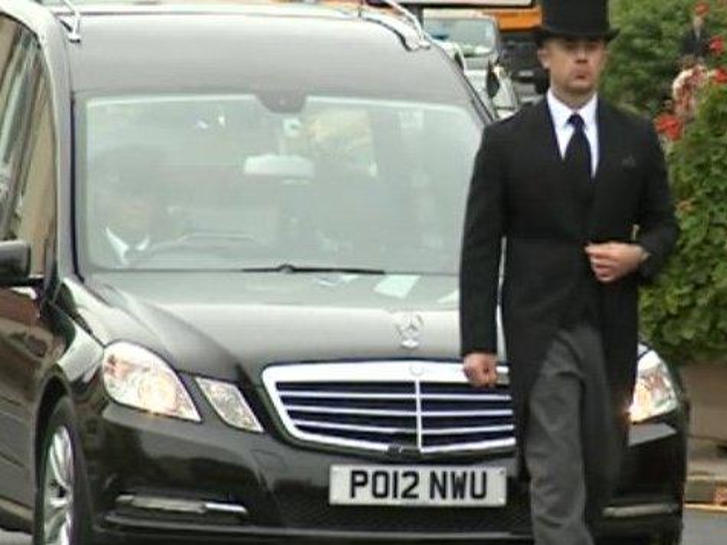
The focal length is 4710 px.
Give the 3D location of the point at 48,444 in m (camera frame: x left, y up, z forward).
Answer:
(0.95, -0.52, 14.21)

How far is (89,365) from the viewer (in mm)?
13809

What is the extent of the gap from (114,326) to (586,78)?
1.86m

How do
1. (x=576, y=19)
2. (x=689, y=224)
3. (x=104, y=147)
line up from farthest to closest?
(x=689, y=224)
(x=104, y=147)
(x=576, y=19)

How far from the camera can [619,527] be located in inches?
540

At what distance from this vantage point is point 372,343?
45.1 feet

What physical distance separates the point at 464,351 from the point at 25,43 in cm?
334

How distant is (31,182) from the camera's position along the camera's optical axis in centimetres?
1515

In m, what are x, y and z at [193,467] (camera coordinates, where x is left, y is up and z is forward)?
(0.49, -0.56, 13.51)

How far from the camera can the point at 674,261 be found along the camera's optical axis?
22.9m

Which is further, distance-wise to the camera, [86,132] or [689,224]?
[689,224]

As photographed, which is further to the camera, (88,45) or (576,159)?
(88,45)

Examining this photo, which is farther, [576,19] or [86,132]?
[86,132]

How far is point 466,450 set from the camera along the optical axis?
13.6 m

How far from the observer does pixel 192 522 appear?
13.5 meters

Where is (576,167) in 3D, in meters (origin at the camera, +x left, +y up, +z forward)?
(-0.58, 0.29, 12.82)

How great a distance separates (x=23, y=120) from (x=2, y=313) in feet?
2.77

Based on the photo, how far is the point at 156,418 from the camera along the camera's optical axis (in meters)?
13.6

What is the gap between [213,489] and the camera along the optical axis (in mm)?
13498

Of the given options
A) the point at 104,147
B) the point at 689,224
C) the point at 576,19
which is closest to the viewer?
the point at 576,19

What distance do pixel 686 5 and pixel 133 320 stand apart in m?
46.5

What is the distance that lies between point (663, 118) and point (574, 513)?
11.3 metres

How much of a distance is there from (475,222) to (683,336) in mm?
9942
